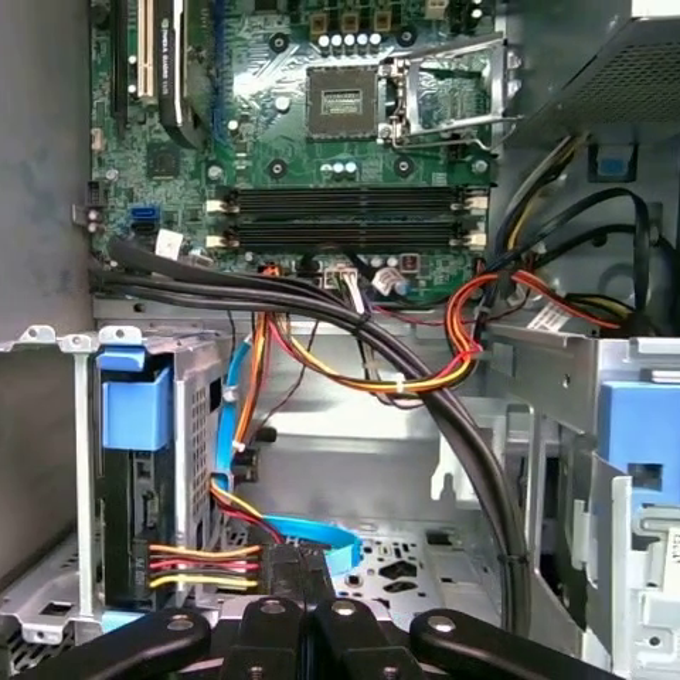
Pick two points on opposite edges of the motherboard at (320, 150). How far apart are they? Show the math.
Real span ≈ 24.1 cm
Edges: (92, 150), (489, 150)
Span in the image = 489 - 92 = 397 px
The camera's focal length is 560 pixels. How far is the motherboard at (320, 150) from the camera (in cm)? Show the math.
Depth = focal length * real span / span in the image = 560 * 24.1 / 397 = 34.0 cm
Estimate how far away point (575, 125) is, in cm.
28.9
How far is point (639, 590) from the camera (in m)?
0.187
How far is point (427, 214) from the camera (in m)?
0.330
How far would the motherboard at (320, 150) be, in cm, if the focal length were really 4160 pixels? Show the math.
Depth = focal length * real span / span in the image = 4160 * 24.1 / 397 = 252.5 cm
